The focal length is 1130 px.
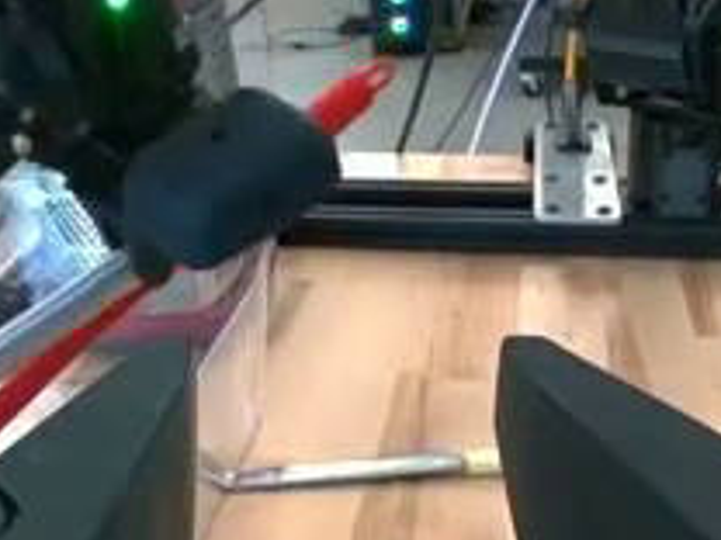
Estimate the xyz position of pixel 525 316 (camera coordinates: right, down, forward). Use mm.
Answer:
(85, 24, 610)

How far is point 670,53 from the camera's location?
60.7 centimetres

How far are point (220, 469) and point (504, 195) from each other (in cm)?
31.6

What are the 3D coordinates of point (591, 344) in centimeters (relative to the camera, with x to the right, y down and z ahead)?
(11.3, 3.6, 58.1)

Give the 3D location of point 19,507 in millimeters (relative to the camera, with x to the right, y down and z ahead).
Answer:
(-22, 15, 70)

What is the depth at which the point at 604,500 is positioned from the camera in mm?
85

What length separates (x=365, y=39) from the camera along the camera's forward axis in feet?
14.317

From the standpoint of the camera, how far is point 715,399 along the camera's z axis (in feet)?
1.744

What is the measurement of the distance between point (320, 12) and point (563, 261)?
4264mm

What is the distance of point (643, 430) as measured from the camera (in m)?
0.087

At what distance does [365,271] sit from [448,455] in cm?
19.5

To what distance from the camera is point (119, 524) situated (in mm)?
71

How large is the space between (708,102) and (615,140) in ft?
0.329

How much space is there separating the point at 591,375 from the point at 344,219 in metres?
0.604

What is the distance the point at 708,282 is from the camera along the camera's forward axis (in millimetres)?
643

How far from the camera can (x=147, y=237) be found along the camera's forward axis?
342mm

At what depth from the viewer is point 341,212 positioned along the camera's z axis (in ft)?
2.333
